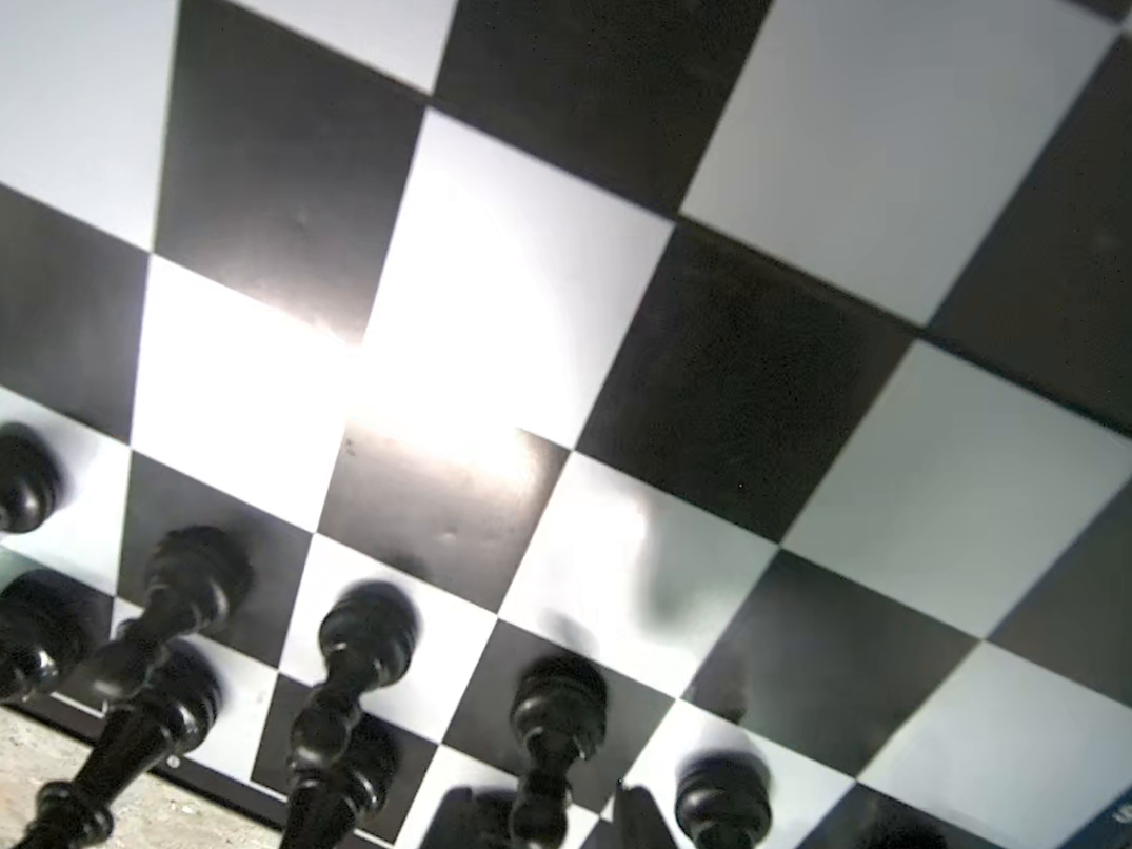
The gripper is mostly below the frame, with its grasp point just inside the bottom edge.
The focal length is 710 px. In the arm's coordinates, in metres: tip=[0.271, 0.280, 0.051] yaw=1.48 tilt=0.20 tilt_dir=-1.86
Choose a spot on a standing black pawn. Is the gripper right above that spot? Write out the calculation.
Standing black pawn: pixel (555, 707)
Going straight down, the gripper lands at: (551, 748)
Error right in the image ≈ -0.001 m
Error up in the image ≈ 0.000 m
Image right, in the arm's axes = (cos(yaw), sin(yaw)) = (cos(1.48), sin(1.48)) = (0.091, 0.996)
Image up, in the arm's axes = (-sin(yaw), cos(yaw)) = (-0.996, 0.091)
Move = error right × image right + error up × image up = -0.001 × (0.091, 0.996) + 0.000 × (-0.996, 0.091) = (0.000, -0.001) m
New position = tip + move = (0.271, 0.280) + (0.000, -0.001) = (0.271, 0.279) m
Length of the move = √(0.000² + (-0.001)²) = 0.001 m
Lined up (within 0.02 m)? 0.001 < 0.02, so yes
